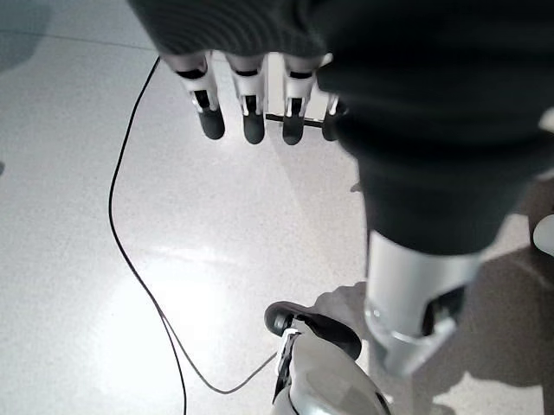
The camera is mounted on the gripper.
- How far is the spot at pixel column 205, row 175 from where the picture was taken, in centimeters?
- 62.8 centimeters
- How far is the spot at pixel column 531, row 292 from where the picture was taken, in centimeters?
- 53.3 centimeters
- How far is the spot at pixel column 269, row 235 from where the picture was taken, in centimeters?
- 58.2 centimeters
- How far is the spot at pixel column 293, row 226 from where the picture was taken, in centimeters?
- 58.7 centimeters
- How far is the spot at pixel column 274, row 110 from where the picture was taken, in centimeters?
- 63.5 centimeters
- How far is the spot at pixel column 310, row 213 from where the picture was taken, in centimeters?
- 59.5 centimeters
